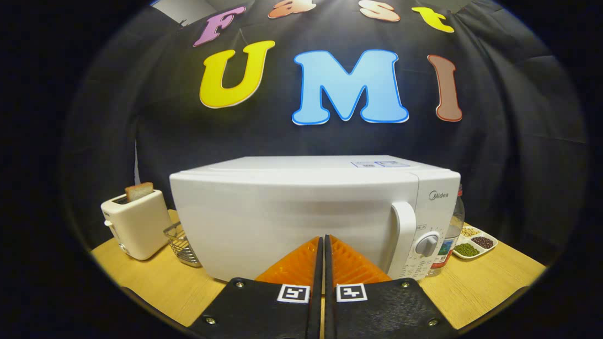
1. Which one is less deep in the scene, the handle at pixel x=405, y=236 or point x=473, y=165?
The handle at pixel x=405, y=236
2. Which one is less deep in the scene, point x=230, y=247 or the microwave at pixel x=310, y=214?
The microwave at pixel x=310, y=214
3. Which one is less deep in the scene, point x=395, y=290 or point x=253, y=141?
Point x=395, y=290
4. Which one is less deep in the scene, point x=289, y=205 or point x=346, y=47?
Point x=289, y=205
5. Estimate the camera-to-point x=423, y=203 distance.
About 17.3cm
